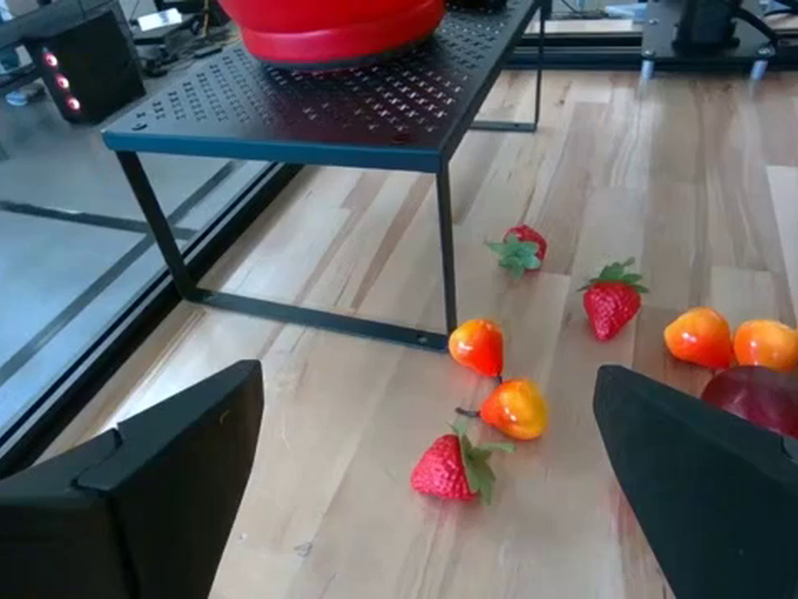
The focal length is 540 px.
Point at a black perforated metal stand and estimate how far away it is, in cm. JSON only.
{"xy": [384, 115], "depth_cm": 28.9}
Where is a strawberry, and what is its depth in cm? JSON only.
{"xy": [612, 290], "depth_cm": 32.4}
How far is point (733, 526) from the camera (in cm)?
7.1
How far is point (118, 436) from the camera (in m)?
0.072
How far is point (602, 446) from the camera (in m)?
0.277
